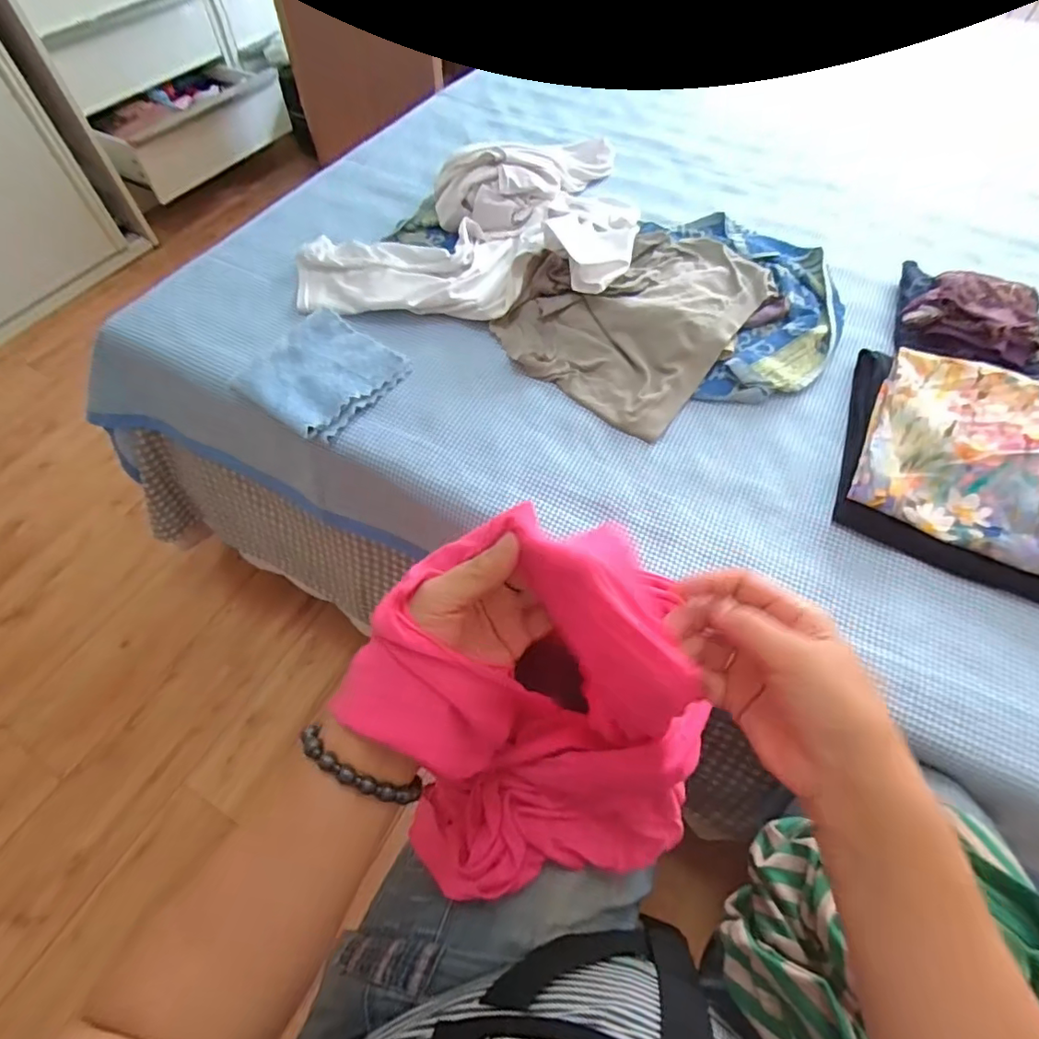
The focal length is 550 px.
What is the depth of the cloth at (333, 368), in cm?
60.2
